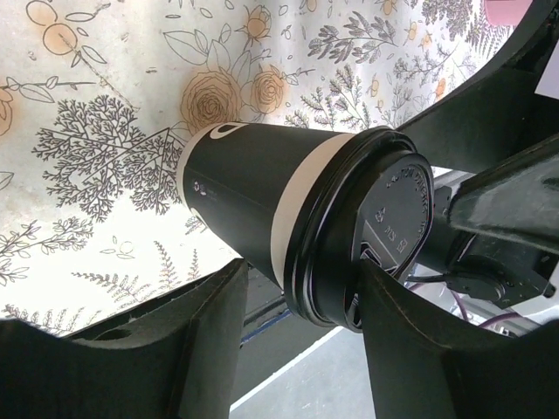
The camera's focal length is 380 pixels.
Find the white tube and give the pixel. The camera can't see the white tube from here.
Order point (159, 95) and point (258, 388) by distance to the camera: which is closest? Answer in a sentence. Of point (159, 95) and point (258, 388), the camera is closer to point (159, 95).
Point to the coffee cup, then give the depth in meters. (277, 201), 0.145 metres
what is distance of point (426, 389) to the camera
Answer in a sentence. Point (426, 389) is at a depth of 0.061 metres.
